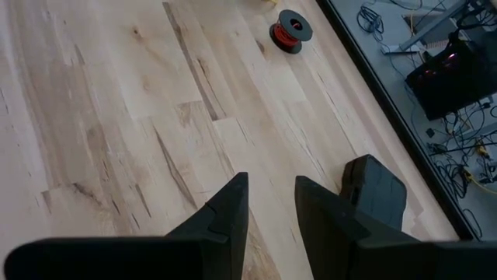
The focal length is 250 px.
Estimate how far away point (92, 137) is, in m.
0.247
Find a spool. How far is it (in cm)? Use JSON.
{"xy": [290, 32], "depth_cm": 40.8}
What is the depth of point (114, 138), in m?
0.256
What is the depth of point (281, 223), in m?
0.299
